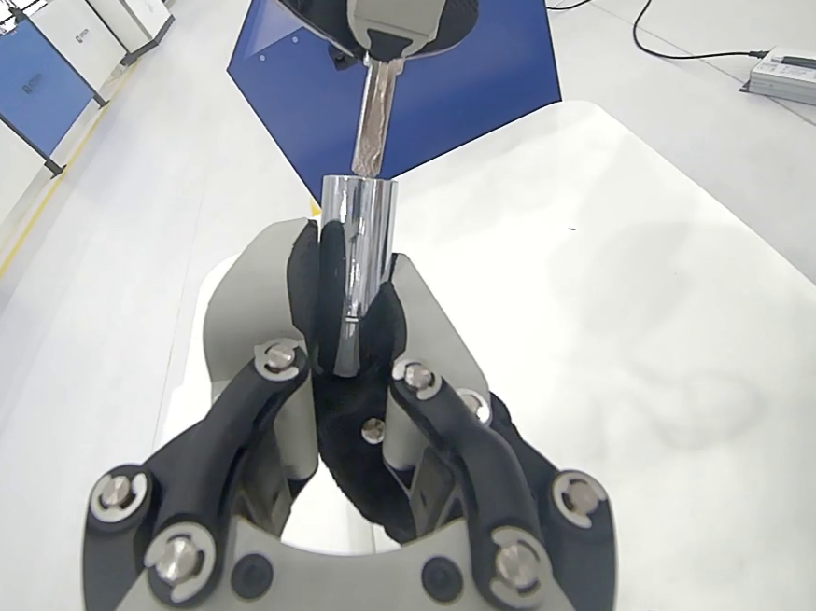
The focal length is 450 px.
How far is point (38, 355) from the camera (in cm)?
204.8
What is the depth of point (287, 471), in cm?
8.8
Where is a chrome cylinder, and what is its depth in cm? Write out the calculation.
Pixel: (358, 205)
Edge pixels: (348, 376), (360, 176)
Size in pixels = sqrt((360 - 348)**2 + (376 - 176)**2) = 200 px
Real size ~ 4.8 cm
Distance = focal length * real size / size in pixels = 450 * 4.8 / 200 = 10.8 cm
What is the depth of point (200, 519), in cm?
6.4
